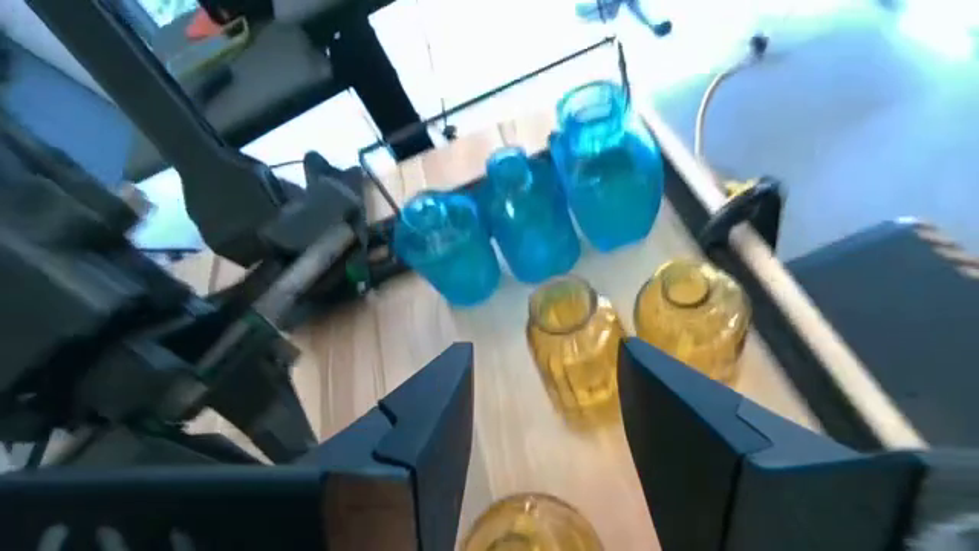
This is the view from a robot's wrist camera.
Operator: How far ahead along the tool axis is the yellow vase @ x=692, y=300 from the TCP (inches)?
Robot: 5.5 inches.
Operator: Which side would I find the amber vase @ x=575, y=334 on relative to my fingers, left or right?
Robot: Right.
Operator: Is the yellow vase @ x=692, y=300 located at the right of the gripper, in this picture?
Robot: Yes.
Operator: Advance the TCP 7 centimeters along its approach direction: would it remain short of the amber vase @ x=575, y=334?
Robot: Yes.
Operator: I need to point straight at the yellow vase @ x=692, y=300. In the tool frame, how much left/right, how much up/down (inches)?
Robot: Right: 3.4 inches; down: 1.8 inches.
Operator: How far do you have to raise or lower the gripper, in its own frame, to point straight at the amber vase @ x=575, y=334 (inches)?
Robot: Down: 2.5 inches.
